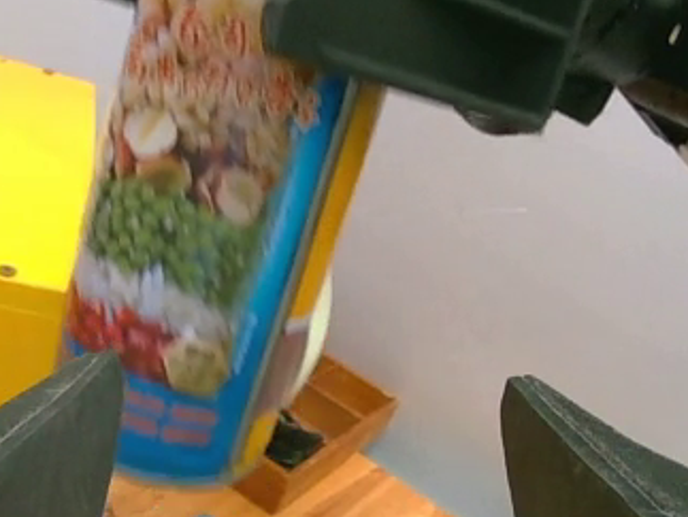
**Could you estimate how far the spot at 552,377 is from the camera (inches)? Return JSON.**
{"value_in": 36.5}

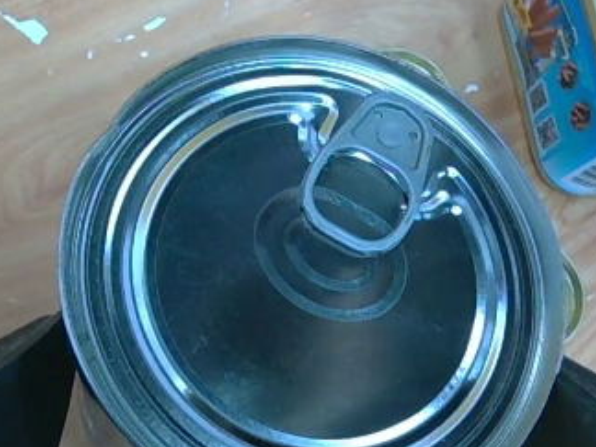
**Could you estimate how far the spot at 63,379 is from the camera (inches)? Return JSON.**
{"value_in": 5.5}

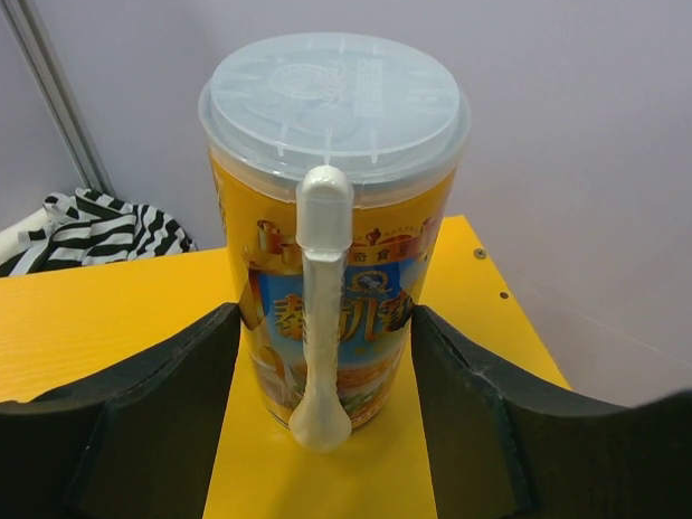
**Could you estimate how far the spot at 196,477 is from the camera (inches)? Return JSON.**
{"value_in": 4.2}

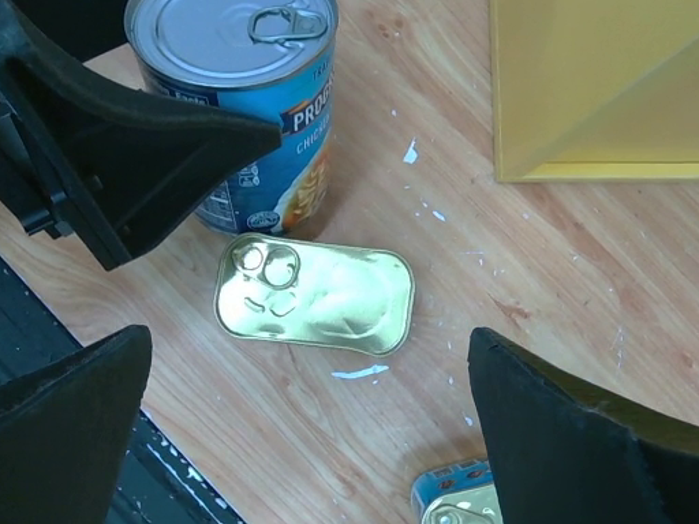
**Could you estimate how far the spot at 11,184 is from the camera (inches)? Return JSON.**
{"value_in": 6.5}

